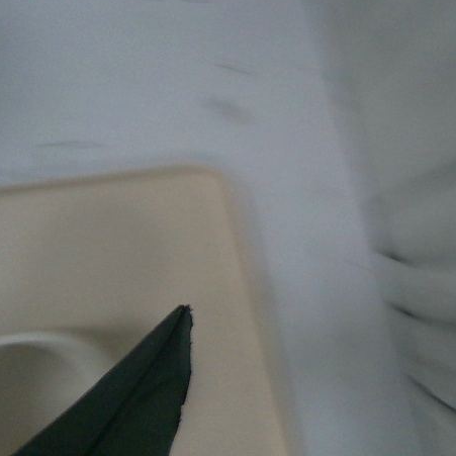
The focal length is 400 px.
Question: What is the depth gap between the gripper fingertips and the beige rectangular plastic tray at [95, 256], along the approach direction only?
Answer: about 17.5 cm

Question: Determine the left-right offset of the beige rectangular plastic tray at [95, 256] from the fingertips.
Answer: left 15.6 cm

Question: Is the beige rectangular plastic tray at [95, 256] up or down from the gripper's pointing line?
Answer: down

